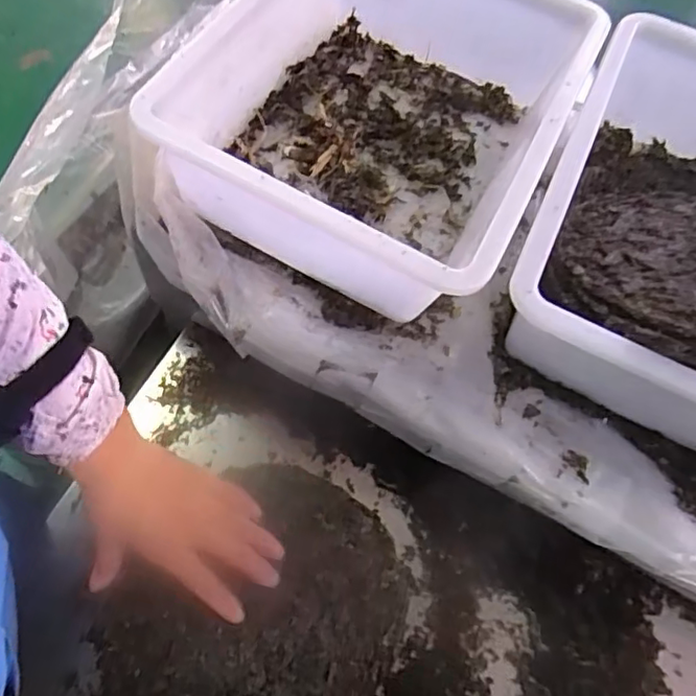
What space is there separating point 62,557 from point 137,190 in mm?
357

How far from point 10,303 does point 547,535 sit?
21.02 inches

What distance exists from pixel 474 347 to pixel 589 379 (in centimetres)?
8.8

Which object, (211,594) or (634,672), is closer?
(211,594)

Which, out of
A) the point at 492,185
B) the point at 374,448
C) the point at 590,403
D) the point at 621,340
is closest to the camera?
the point at 621,340

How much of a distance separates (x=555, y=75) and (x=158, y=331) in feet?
1.763

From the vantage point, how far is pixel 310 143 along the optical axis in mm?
582

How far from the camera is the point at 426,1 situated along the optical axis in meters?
0.625

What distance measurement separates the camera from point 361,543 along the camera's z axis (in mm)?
542

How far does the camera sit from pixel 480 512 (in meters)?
0.654

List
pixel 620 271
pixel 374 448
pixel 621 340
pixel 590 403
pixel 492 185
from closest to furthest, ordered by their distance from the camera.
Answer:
pixel 621 340 < pixel 620 271 < pixel 590 403 < pixel 492 185 < pixel 374 448

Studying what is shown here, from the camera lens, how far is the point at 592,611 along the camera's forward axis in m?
0.623

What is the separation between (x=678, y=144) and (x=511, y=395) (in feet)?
1.169

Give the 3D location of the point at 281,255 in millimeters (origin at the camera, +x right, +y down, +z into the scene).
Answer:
(-58, -78, 516)

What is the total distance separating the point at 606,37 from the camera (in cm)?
59.4

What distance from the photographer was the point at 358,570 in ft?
1.740

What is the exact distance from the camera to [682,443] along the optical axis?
1.748 ft

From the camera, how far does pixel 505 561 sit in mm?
636

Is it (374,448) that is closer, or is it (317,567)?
(317,567)

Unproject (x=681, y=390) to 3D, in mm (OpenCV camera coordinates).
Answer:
(214, 26, 435)

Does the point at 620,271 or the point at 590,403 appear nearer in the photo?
the point at 620,271

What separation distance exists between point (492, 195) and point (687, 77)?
22.1 cm

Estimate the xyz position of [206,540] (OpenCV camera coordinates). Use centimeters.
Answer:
(-10.7, 14.2, 46.1)
